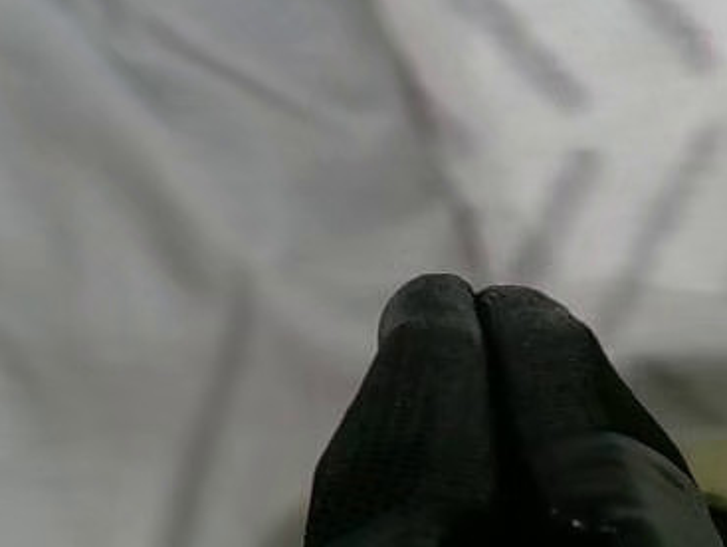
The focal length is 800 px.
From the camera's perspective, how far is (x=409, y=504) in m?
0.062

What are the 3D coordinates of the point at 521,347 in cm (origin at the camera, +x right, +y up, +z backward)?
(1.5, -0.7, -7.7)

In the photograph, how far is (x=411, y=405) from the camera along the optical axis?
0.069 m

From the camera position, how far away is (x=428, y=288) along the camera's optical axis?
102mm

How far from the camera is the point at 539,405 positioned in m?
0.069

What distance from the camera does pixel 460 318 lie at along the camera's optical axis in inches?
3.29

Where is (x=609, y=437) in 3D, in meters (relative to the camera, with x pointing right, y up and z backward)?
(0.020, -0.013, -0.065)

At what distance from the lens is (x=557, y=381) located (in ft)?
0.233

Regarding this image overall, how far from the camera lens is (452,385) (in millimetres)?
71

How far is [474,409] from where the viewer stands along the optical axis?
0.227 feet

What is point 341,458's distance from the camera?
0.226 feet
